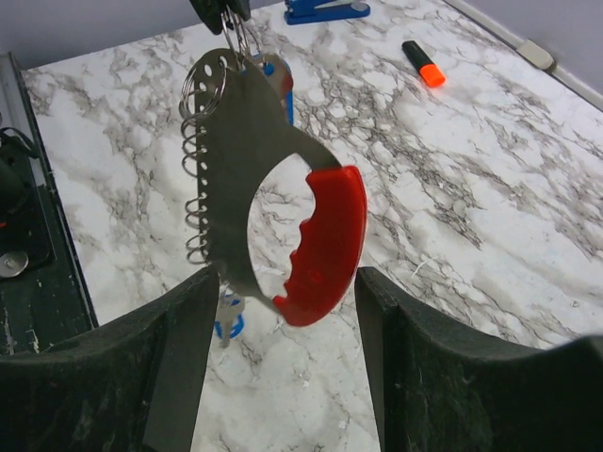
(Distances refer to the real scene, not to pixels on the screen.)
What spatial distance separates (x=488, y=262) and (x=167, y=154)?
0.392 metres

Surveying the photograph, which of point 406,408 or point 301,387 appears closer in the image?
point 406,408

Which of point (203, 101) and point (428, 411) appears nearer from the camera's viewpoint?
point (428, 411)

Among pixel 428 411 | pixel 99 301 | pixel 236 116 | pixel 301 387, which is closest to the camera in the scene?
pixel 428 411

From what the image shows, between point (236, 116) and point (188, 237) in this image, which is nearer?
point (236, 116)

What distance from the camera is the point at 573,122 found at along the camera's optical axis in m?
0.517

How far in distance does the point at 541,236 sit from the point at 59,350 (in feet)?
1.526

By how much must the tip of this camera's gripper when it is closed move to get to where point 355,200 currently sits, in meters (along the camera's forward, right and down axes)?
(-0.025, 0.024, -0.027)

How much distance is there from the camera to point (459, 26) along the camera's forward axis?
0.639 meters

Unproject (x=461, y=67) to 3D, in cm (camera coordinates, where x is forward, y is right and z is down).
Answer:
(57.5, 24.7, -25.1)

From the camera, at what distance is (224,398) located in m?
0.313

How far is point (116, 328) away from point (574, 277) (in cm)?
44.8

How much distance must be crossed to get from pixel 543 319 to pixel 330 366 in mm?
217

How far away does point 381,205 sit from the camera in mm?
428

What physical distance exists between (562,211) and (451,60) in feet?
0.972

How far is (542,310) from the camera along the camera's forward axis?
1.203 feet

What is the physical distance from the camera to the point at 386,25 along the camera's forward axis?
63.0cm

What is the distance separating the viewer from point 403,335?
85mm

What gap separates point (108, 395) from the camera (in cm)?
6.3

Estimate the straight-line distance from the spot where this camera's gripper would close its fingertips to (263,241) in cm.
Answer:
25.0

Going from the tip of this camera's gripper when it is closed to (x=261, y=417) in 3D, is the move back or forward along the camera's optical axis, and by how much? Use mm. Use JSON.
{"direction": "forward", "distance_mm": 158}

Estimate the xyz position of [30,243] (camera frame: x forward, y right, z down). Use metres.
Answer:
(0.379, -0.282, 0.016)

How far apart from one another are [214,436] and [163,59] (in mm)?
516

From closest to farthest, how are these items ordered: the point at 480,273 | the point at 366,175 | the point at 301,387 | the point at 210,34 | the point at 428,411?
the point at 428,411, the point at 301,387, the point at 480,273, the point at 366,175, the point at 210,34

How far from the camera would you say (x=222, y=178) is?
151 millimetres

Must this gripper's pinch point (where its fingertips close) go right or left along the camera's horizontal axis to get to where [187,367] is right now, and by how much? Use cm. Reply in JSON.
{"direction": "left", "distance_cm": 2.7}

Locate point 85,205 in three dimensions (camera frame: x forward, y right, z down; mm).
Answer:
(413, -245, -25)
